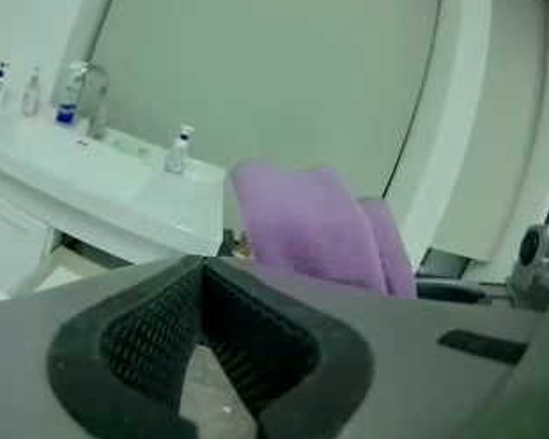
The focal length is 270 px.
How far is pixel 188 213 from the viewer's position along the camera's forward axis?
0.588 meters

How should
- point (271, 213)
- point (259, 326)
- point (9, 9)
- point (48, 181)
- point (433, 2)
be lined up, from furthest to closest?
1. point (433, 2)
2. point (9, 9)
3. point (48, 181)
4. point (271, 213)
5. point (259, 326)

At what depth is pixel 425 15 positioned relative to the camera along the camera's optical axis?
1066 millimetres

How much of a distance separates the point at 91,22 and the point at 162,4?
1.083 ft

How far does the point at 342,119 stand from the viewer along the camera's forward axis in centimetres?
117.7

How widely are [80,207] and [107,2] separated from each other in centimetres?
101.2

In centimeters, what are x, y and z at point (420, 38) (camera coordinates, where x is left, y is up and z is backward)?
(-78.3, 81.1, -110.4)

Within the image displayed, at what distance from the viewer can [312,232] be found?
147 millimetres

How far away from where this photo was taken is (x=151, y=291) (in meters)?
0.075

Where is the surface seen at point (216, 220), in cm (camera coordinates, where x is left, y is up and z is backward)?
(12.8, -0.5, -61.0)

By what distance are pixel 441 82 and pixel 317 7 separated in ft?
2.182

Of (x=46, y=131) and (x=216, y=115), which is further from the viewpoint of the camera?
(x=216, y=115)

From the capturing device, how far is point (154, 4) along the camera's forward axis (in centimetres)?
80.4

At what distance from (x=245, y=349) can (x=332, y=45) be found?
1266 mm

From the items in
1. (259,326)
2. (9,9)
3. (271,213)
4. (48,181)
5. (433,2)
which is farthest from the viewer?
(433,2)

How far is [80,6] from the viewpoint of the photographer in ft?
2.001

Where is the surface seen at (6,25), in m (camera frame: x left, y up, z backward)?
(1.118, 0.746, -0.546)

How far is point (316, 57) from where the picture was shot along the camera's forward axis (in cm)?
104.4

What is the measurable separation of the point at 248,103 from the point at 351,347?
1.131m

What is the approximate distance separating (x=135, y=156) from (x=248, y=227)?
802 millimetres

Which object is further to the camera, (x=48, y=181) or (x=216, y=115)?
(x=216, y=115)

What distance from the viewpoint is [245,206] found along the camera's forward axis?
6.31 inches

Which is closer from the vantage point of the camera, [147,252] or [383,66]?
[147,252]
